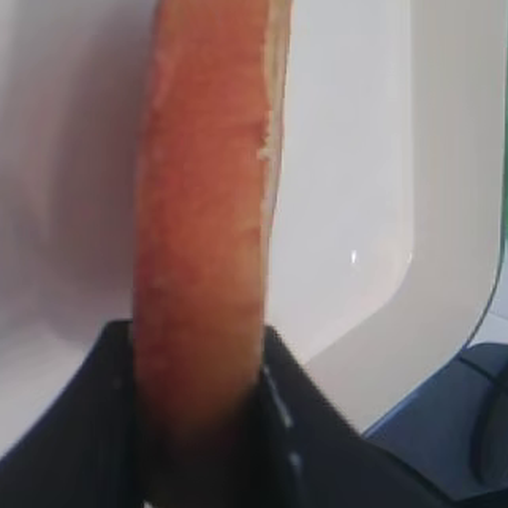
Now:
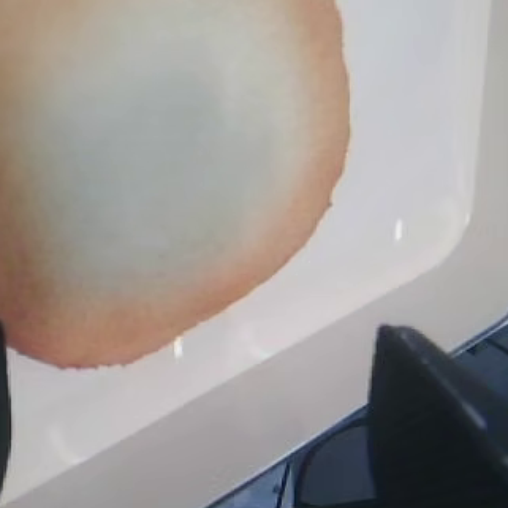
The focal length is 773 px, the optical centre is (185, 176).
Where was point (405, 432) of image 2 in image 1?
on the gripper
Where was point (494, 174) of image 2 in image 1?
[432, 208]
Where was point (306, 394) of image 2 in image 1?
hidden
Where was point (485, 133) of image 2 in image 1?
[419, 168]
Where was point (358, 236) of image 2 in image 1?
[300, 288]
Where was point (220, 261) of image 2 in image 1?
hidden
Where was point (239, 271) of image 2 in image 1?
hidden
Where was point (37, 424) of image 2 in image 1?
out of view
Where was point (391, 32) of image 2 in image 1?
[313, 79]
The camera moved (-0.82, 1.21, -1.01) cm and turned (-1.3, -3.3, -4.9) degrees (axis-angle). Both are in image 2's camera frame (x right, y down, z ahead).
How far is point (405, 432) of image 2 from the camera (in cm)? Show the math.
Match in image 1: it moves with the camera, so can't triangulate
Depth: about 10.3 cm
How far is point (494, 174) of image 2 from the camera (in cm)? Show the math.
Match in image 1: (432, 208)
Lens distortion: small
Corrected for the turn = (432, 208) rotated by (1.3, 3.3, 4.9) degrees = (479, 214)
Parallax in y = 214 - 174 = 40 px
Pixels from centre = 214 - 176 = 38 px
Depth = (focal length * move down - pixels from centre * move ahead) / parallax = (773 * 1.21 - 38 * (-1.01)) / 40 = (935.33 - (-38.38)) / 40 = 973.71 / 40 = 24.3 cm
